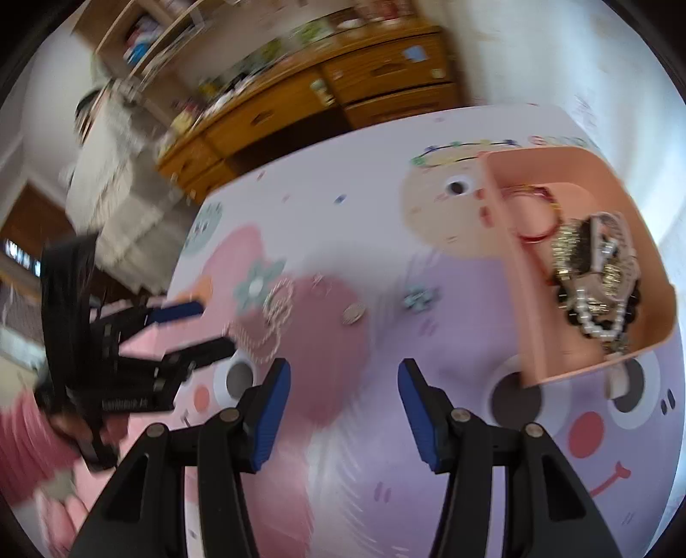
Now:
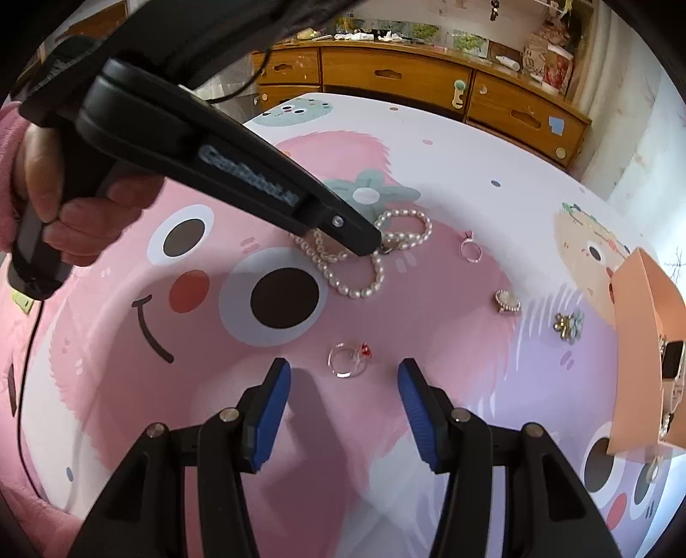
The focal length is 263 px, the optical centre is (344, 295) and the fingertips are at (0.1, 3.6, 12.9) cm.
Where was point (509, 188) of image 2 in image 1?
[353, 193]
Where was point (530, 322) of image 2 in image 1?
[380, 317]
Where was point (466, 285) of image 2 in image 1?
[323, 318]
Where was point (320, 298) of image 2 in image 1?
[253, 371]
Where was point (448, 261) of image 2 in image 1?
[308, 307]
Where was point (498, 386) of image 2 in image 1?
[363, 381]
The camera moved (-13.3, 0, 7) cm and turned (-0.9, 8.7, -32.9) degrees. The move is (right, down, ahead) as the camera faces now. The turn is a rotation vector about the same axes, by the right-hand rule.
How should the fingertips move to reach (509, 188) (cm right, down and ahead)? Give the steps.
Same point in image 1: (353, 193)
Lens distortion: too large to triangulate
Estimated depth: about 20.7 cm
Right of the camera: about 16.4 cm
Down from the camera: about -10.6 cm
Offset = (right, down, depth) - fingertips = (16.4, -10.6, 20.7) - (0.1, 3.6, 12.9) = (16.3, -14.2, 7.8) cm
If I closed now, would that point be between the fingertips? no
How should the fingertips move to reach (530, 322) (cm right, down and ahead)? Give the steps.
Same point in image 1: (380, 317)
Lens distortion: too large to triangulate
Estimated depth: about 13.7 cm
Right of the camera: about 11.9 cm
Down from the camera: about 1.7 cm
Offset = (right, down, depth) - fingertips = (11.9, 1.7, 13.7) - (0.1, 3.6, 12.9) = (11.8, -1.9, 0.8) cm
If I closed now, would that point be between the fingertips? no
